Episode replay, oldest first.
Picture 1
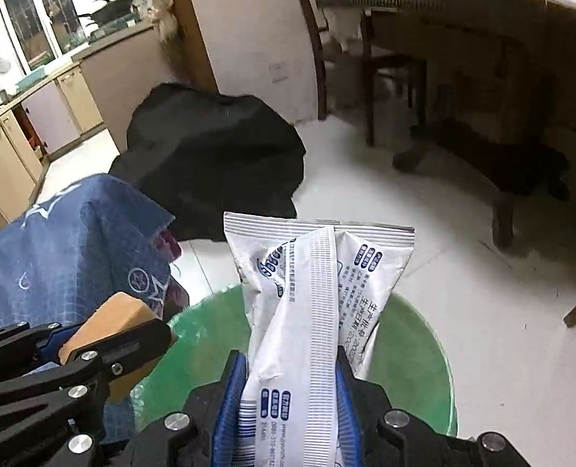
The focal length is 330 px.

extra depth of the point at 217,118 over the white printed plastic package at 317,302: 108.5 cm.
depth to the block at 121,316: 12.5 cm.
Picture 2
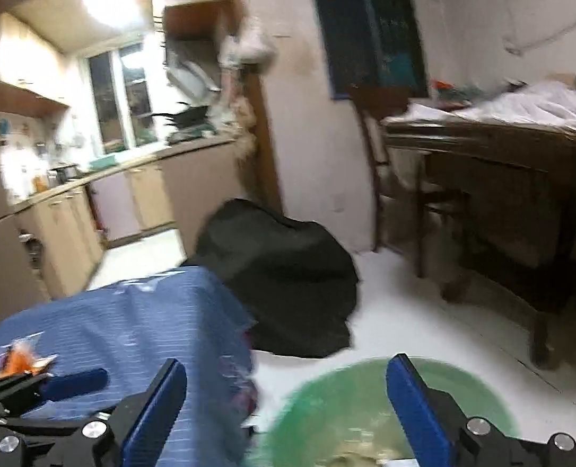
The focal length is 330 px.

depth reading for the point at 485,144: 58.5 cm.
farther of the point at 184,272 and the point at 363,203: The point at 363,203.
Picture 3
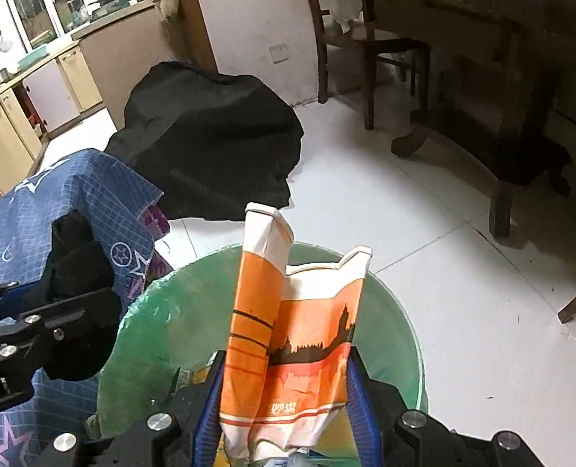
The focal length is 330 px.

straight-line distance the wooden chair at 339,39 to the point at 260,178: 77.1 cm.
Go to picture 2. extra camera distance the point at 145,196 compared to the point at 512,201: 231.7 cm.
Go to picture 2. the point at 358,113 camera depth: 162.8 cm.
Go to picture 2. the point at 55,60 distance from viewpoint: 226.9 cm.
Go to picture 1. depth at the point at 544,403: 49.0 cm.
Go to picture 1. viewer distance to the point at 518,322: 65.8 cm.
